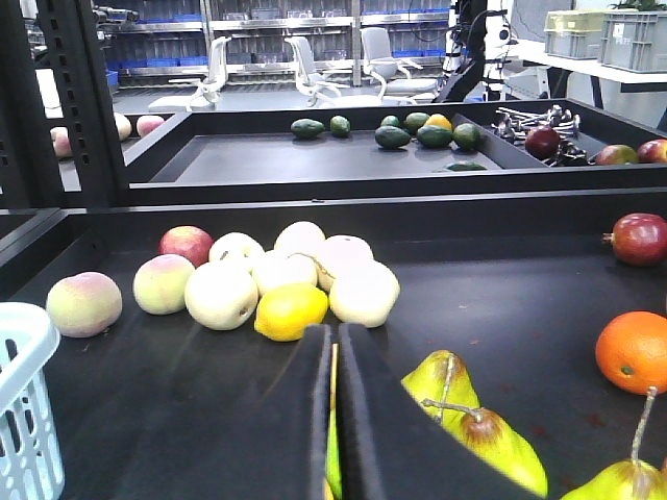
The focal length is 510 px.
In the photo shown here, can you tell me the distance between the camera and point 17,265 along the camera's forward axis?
0.693m

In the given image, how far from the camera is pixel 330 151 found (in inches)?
54.77

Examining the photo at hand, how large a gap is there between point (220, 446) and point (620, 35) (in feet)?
8.684

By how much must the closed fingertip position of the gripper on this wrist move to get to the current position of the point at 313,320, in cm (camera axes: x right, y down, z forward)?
(-2.2, 7.0, 47.9)

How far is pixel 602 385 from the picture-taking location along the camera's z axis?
52.0 centimetres

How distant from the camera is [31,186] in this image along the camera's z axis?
86.8 centimetres

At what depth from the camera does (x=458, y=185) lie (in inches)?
36.65

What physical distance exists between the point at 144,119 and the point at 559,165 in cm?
114.6

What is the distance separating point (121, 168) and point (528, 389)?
2.388 ft

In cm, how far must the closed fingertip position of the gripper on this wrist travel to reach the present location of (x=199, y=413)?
43.1

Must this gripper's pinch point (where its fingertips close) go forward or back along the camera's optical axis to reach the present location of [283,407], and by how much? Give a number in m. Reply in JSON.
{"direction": "back", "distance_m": 0.040}

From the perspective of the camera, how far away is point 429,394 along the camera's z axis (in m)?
0.419

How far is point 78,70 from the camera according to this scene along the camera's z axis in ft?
2.547

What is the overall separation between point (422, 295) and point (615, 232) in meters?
0.301

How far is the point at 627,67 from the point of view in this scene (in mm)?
2207

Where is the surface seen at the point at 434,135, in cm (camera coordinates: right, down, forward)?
(27.2, -26.2, 137.1)

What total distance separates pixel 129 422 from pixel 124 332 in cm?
16.4

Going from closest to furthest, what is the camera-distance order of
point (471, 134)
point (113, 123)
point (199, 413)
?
1. point (199, 413)
2. point (113, 123)
3. point (471, 134)

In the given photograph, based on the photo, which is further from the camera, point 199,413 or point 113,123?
point 113,123

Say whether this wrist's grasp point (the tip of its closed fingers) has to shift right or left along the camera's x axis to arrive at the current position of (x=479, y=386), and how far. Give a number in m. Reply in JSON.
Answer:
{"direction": "right", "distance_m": 0.150}

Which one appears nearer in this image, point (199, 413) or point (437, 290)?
point (199, 413)

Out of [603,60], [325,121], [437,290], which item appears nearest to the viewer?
[437,290]

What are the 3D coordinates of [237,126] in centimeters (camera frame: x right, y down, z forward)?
(-29.3, -33.6, 160.3)

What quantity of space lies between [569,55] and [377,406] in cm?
308.5

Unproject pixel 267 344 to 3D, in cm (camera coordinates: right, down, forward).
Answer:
(-7.6, 12.9, 60.8)

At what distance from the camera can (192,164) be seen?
4.284ft

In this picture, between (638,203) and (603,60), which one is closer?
(638,203)
